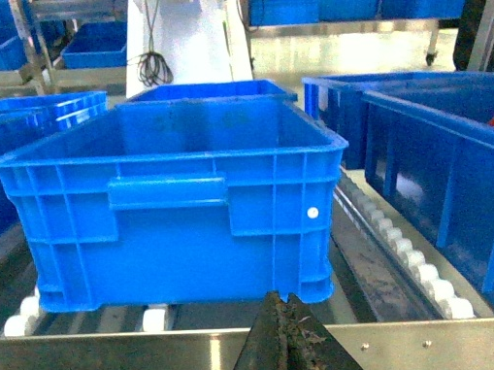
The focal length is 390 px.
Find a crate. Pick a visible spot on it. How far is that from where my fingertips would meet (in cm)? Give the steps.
Where the fingertips would meet: at (260, 328), depth ≈ 10.1 cm
Crate: at (180, 201), depth ≈ 33.9 cm
Forward = object depth - fingertip depth = 33.9 - 10.1 = 23.8 cm
Right of the fingertips ≈ -4.9 cm
Down from the fingertips ≈ -5.7 cm
Total distance = sqrt(forward^2 + right^2 + down^2) = sqrt(23.8^2 + (-4.9)^2 + (-5.7)^2) = 25.0 cm
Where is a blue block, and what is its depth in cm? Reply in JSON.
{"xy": [454, 172], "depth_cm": 45.0}
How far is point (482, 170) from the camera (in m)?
0.398
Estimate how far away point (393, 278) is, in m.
0.411
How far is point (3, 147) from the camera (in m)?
0.630
